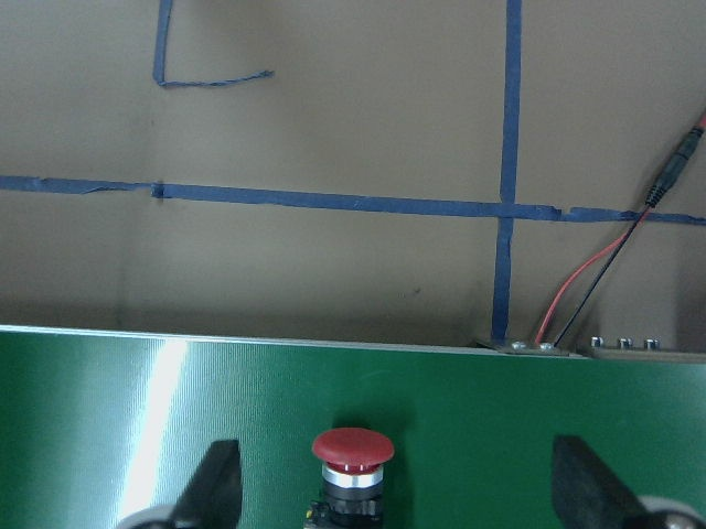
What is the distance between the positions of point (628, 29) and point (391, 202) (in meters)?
0.198

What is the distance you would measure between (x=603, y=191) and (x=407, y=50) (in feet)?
0.529

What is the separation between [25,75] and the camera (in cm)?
35.9

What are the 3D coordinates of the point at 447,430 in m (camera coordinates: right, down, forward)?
(0.048, 0.086, 0.265)

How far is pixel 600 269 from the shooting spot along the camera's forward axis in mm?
333

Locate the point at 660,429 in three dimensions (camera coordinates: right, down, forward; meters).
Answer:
(0.156, 0.084, 0.261)

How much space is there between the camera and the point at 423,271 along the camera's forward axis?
13.34 inches

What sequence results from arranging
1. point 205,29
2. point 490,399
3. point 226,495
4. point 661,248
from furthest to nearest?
point 205,29 → point 661,248 → point 490,399 → point 226,495

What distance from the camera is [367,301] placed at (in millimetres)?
339

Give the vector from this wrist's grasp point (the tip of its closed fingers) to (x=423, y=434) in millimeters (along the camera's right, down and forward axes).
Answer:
(23, 31, 106)

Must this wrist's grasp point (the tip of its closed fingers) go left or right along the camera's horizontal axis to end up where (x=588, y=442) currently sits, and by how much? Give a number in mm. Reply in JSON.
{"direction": "right", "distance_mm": 107}

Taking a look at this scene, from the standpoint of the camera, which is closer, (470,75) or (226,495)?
(226,495)

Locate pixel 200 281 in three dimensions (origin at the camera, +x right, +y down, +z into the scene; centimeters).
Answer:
(-10.4, 1.1, 34.5)

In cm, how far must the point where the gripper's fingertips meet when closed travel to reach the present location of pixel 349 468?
9.9

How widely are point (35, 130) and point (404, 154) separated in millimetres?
257

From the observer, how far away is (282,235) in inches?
13.56

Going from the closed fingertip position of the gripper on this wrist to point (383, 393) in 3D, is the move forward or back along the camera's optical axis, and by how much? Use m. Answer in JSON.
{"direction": "forward", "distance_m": 0.107}

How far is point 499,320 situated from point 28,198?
33.1 cm

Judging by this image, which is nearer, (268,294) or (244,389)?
(244,389)

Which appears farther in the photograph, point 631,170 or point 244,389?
point 631,170

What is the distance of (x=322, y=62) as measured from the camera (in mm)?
351

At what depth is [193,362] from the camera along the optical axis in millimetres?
273

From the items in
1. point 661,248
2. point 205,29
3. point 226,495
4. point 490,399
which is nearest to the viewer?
point 226,495

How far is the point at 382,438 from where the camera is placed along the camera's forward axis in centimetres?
26.1

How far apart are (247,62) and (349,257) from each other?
15.2cm

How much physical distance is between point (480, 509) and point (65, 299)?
29.3 cm

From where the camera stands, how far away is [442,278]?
0.338m
